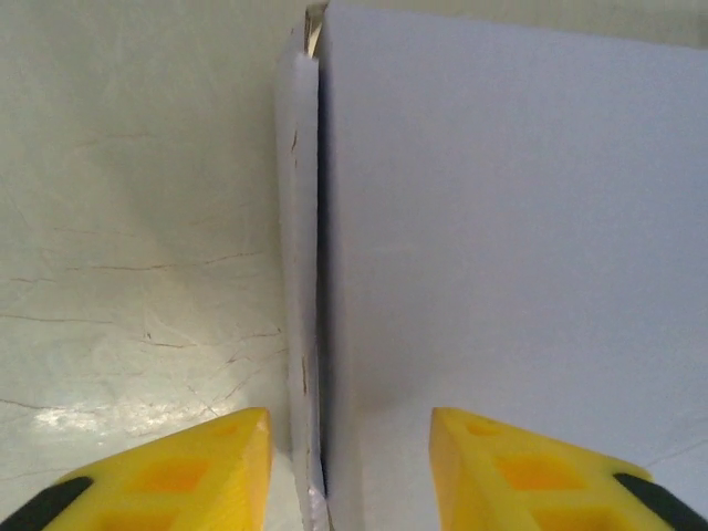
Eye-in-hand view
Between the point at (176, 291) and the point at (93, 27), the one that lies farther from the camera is the point at (176, 291).
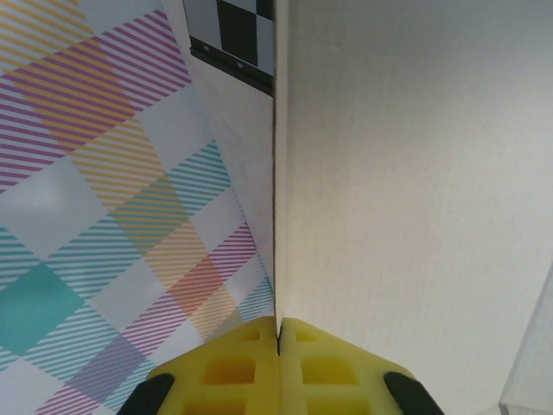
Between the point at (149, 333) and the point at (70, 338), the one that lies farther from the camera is the point at (149, 333).
